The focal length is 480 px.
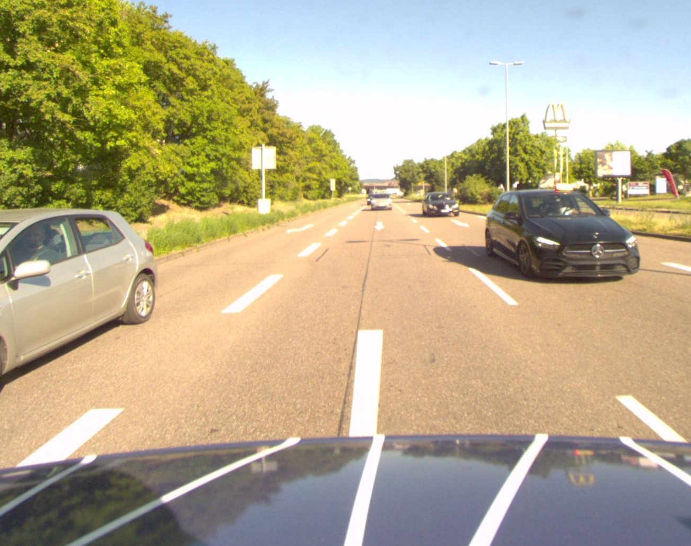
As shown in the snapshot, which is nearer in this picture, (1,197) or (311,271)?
(311,271)

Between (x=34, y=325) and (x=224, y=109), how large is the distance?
23884 mm

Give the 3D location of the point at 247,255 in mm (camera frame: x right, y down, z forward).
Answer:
(-2747, -533, 14022)

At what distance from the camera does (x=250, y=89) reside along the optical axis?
146 feet

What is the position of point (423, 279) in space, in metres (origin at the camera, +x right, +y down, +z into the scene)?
(1.51, 0.10, 9.18)

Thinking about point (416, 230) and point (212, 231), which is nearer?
point (212, 231)

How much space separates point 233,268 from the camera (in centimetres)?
1175

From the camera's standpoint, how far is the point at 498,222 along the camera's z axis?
30.3ft

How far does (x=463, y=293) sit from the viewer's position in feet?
25.6

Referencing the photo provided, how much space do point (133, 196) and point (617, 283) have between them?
57.2ft

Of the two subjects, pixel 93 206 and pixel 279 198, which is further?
pixel 279 198

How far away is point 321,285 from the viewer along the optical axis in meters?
9.02

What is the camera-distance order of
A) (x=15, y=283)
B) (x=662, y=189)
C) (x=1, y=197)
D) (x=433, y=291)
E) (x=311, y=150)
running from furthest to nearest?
(x=311, y=150) → (x=662, y=189) → (x=1, y=197) → (x=433, y=291) → (x=15, y=283)

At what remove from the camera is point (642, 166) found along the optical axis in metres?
57.3

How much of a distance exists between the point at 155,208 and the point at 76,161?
9.04 metres

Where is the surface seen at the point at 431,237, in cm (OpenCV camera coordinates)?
(308, -125, 1685)

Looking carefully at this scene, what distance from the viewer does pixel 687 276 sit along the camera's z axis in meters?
8.33

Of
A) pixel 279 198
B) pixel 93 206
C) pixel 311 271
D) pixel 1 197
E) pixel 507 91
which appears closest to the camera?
pixel 311 271

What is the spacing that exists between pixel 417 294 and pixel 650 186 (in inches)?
2505

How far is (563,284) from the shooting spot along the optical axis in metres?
8.14

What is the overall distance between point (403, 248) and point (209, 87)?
20.8 metres

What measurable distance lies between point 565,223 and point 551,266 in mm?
1275

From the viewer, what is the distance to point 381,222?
25970 mm
